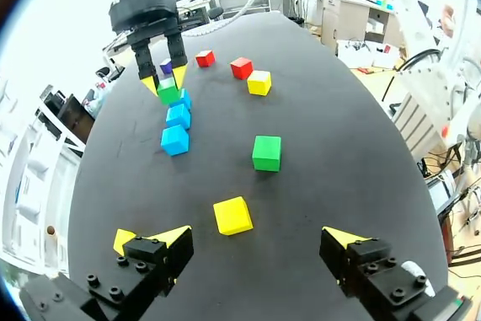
Which side of the image would the green cube seen at column 265, row 156 move toward on its way to the blue cube seen at column 175, row 139, the left or the right?
Answer:
Left
Is the measured width of the green cube seen at column 265, row 156 above 0.6 inches?
Answer:
Yep
Thinking about the red cube seen at column 243, row 66, would the green cube seen at column 265, row 156 need to go farther away from the camera or closer to the camera to end up in the same spot?
Answer:
Farther
Does the yellow cube seen at column 233, row 219 measure more than 2.5 inches in width?
Answer:
Nope
